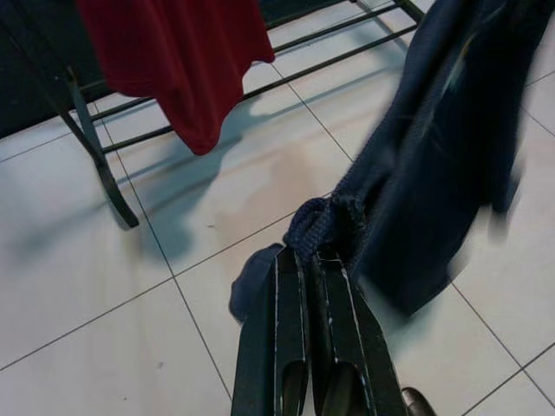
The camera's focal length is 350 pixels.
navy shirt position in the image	[334, 220]
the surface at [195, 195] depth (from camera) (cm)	91.3
